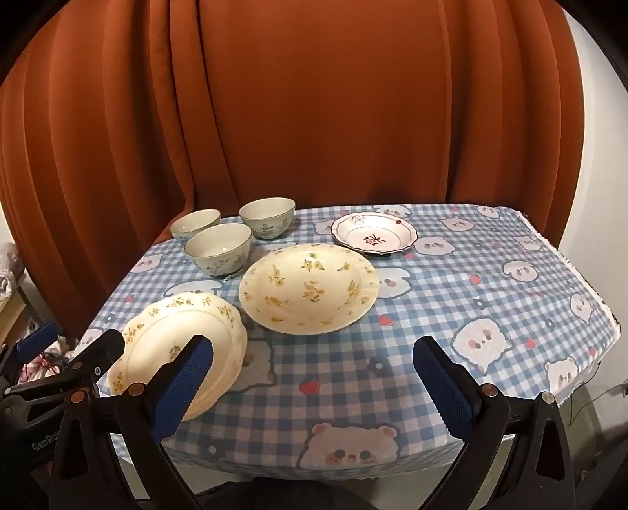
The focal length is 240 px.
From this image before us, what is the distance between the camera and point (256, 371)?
0.269 m

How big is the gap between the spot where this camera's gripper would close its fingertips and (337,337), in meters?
0.188

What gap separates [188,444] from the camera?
0.186 metres

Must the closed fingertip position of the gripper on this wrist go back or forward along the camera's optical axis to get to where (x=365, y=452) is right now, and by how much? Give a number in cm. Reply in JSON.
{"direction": "forward", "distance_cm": 5.2}

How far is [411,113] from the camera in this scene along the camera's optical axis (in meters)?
0.479

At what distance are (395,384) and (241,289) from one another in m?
0.245

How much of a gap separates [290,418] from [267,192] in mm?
551

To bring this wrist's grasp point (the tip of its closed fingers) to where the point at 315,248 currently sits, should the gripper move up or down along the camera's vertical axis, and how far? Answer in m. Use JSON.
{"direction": "up", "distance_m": 0.073}

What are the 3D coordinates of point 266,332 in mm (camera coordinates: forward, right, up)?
(320, -62, -87)

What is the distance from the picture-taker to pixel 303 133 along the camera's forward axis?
1.720 ft

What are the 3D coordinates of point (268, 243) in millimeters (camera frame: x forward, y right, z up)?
(519, -94, 56)

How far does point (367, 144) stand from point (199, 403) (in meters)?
0.627

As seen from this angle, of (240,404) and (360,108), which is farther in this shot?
(360,108)

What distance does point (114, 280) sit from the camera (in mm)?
662

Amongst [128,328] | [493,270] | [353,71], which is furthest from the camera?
[353,71]

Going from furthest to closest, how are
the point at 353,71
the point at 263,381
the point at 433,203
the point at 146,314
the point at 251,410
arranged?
1. the point at 433,203
2. the point at 353,71
3. the point at 146,314
4. the point at 263,381
5. the point at 251,410

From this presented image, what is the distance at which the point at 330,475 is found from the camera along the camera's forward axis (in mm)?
178

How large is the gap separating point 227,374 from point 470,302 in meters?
0.371

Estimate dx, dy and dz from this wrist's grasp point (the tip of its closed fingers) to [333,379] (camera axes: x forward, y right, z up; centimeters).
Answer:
(12.7, 2.4, -9.0)

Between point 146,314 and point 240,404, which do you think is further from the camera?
point 146,314

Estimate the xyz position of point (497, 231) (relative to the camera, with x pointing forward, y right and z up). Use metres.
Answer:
(0.517, 0.509, 0.103)

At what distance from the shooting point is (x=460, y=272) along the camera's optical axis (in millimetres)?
387

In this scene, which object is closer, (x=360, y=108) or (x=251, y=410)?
(x=251, y=410)

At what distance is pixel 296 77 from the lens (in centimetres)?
43.4

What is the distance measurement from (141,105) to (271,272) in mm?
615

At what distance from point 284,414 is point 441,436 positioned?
0.564ft

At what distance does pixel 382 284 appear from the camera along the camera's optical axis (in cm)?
38.4
